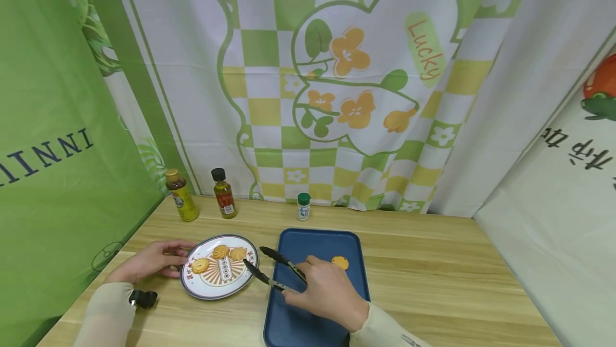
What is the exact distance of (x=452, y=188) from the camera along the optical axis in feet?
2.22

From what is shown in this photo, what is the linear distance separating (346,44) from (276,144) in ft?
0.94

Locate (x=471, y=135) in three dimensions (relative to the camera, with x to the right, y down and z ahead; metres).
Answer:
(0.406, -0.102, 0.563)

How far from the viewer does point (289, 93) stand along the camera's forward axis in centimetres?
51.5

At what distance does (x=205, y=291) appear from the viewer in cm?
52.1

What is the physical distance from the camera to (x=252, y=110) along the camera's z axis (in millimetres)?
541

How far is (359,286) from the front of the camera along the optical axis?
53.8 centimetres

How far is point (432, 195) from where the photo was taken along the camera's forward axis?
69.6 cm

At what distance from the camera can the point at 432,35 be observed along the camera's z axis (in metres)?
0.41

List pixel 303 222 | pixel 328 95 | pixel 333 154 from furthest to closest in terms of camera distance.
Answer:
pixel 303 222
pixel 333 154
pixel 328 95

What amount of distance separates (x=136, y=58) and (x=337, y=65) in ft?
1.43

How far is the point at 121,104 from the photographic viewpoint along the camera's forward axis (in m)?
0.59

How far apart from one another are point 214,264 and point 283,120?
42.8 centimetres

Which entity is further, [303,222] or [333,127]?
[303,222]

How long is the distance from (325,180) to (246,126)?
0.28 m

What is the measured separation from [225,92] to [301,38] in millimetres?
201

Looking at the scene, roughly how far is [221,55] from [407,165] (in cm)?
54.9

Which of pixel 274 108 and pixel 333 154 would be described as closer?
pixel 274 108

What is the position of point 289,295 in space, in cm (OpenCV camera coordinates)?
(-2.8, 25.4, 43.5)

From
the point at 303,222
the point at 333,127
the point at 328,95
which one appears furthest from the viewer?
the point at 303,222

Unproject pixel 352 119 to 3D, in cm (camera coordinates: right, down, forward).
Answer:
(11.5, -14.1, 55.0)

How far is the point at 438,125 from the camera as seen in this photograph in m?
0.53
